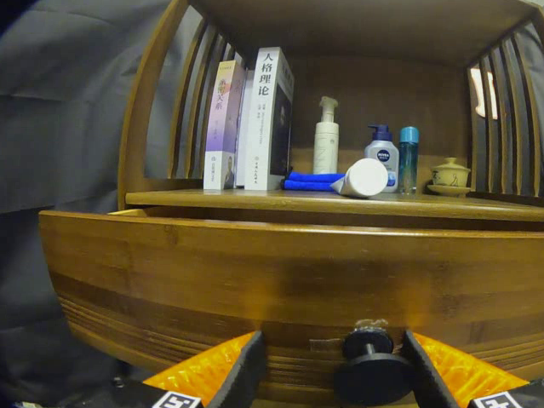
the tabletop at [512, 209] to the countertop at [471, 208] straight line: 5 cm
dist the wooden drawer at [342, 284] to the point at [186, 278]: 9 cm
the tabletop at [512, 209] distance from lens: 20 cm
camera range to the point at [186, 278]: 15 cm
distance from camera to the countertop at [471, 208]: 20 cm
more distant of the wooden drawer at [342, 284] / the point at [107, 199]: the point at [107, 199]
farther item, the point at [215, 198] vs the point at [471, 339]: the point at [215, 198]
